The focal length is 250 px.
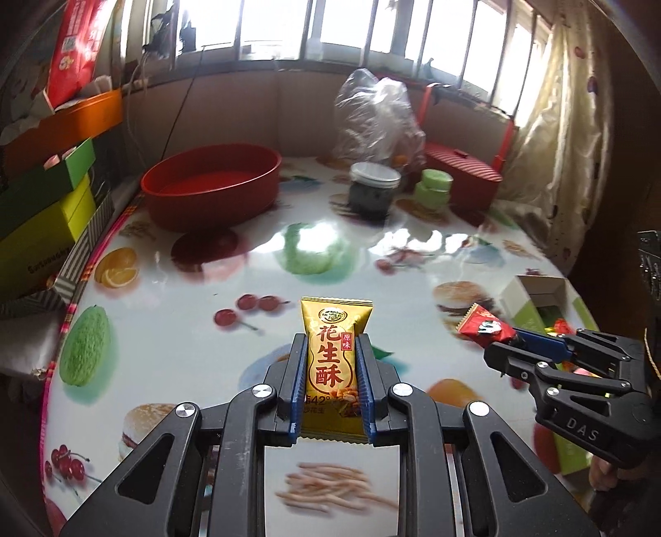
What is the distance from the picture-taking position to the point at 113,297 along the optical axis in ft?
0.643

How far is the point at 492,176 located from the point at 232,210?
50.0cm

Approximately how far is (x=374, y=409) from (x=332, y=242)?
0.242m

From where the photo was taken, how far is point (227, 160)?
0.399m

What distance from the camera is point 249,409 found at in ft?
0.221

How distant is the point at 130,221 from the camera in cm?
29.0

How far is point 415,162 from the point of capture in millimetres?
418

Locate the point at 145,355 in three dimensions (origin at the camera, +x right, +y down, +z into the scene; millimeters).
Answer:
(-154, 66, 166)

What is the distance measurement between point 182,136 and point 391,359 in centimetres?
56.4

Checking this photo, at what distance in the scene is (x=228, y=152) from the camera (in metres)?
0.392

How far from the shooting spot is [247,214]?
30.6 centimetres

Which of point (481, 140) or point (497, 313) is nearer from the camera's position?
point (497, 313)

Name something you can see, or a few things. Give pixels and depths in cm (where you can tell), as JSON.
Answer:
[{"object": "yellow peanut-crisp packet", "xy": [333, 355], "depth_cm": 10.8}, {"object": "red oval bowl", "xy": [211, 186]}]

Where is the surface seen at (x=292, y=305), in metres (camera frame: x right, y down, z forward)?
(-0.033, 0.026, 0.227)

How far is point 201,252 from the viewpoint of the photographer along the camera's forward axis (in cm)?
26.1

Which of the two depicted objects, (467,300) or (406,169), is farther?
(406,169)

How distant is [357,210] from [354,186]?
1.36 inches

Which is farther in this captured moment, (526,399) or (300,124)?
(300,124)
